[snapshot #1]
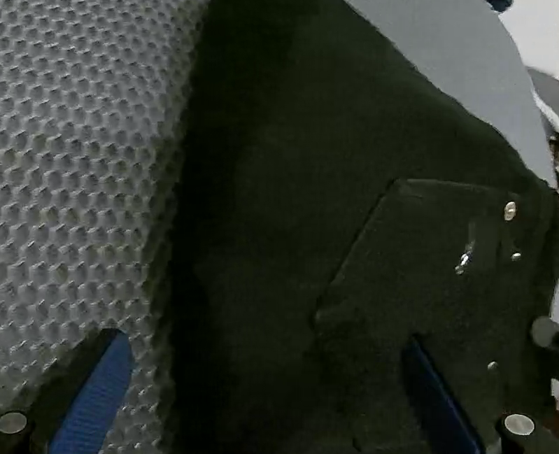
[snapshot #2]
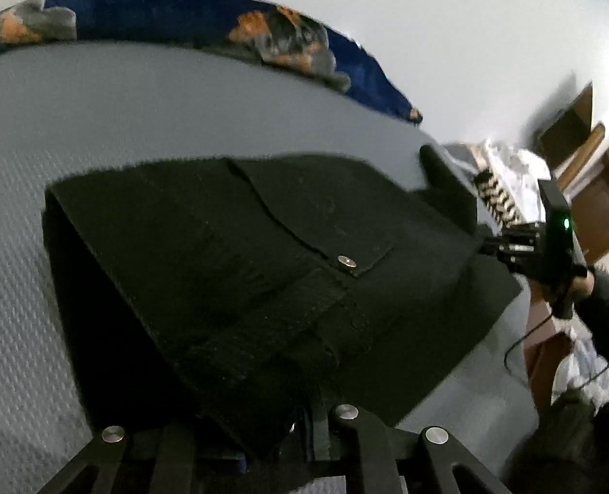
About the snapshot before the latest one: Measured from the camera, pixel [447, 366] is 8 centimeters away.
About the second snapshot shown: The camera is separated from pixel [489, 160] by 114 centimeters.
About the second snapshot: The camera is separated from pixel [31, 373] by 10 centimeters.
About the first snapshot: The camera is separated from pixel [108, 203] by 11 centimeters.
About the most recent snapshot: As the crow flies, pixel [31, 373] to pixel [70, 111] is 25 centimeters.
